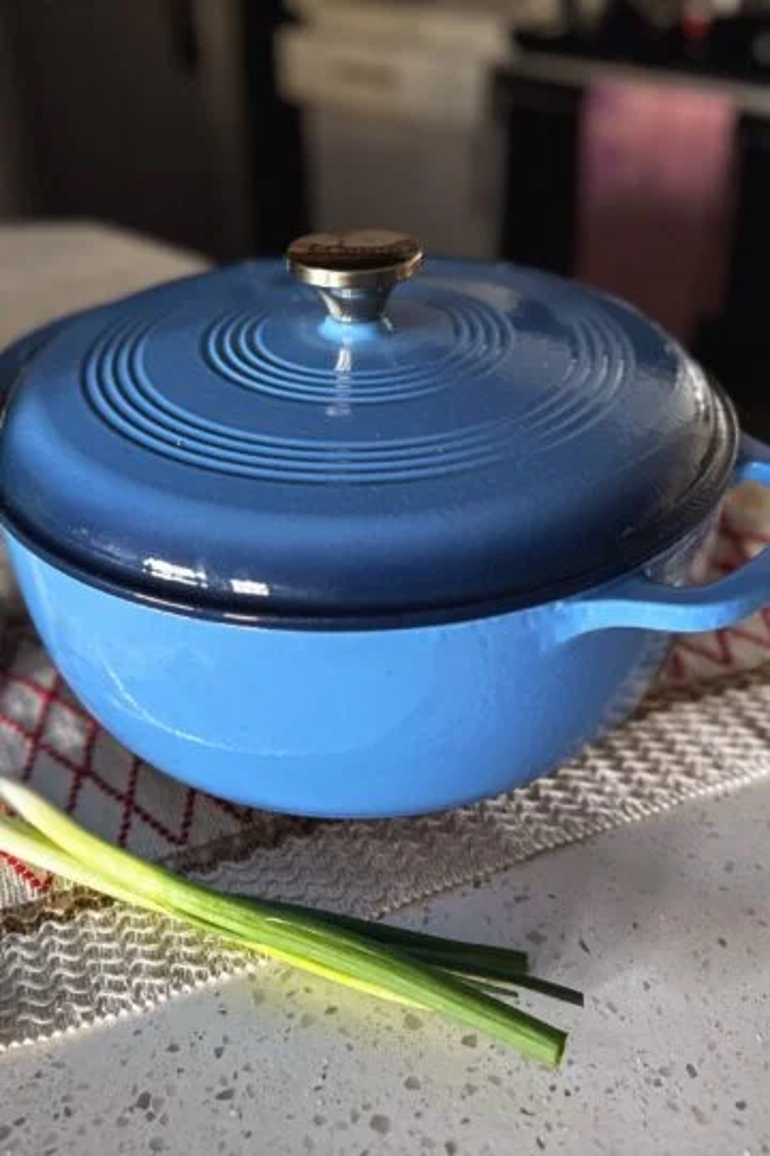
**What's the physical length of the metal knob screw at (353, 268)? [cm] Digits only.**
5

